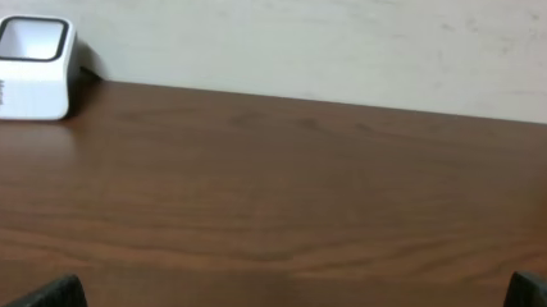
depth reading for point (203, 138) ... 18.9 inches
point (254, 8) to point (498, 122) dist ... 15.9 inches
farther from lens, point (333, 204) or point (498, 122) ... Point (498, 122)
distance from camera to point (51, 209) ... 13.9 inches
